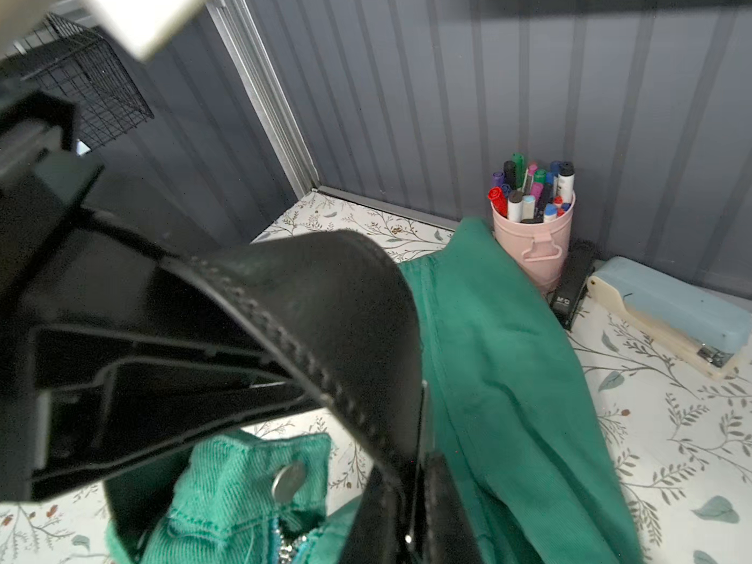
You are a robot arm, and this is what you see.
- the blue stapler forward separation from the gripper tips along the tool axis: 0.233 meters
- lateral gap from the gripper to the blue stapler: right 0.262 meters
